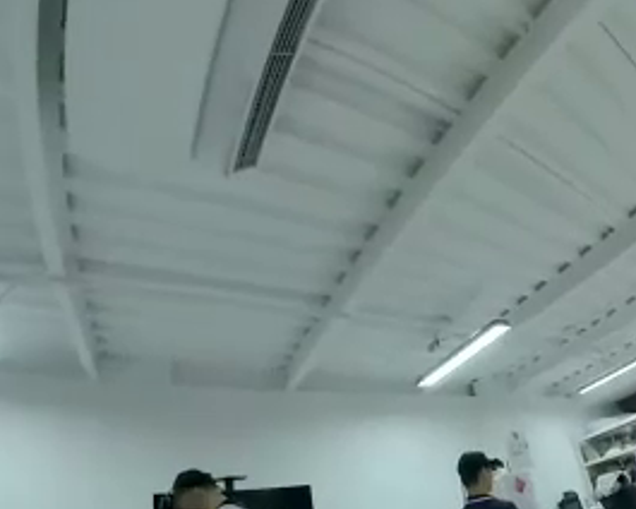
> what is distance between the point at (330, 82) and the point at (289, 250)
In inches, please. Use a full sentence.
The point at (330, 82) and the point at (289, 250) are 43.3 inches apart.
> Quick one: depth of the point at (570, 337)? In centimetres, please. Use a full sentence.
Relative to the camera, the point at (570, 337) sits at a depth of 392.9 centimetres.
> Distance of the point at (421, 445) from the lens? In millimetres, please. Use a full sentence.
The camera sees the point at (421, 445) at a depth of 3644 millimetres.
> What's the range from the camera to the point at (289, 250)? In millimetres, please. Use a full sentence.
Along the camera's viewing axis, the point at (289, 250) is 2429 millimetres out.
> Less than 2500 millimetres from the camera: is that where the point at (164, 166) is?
Yes.
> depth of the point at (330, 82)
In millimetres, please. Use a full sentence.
The distance between the lens and the point at (330, 82) is 1651 millimetres.
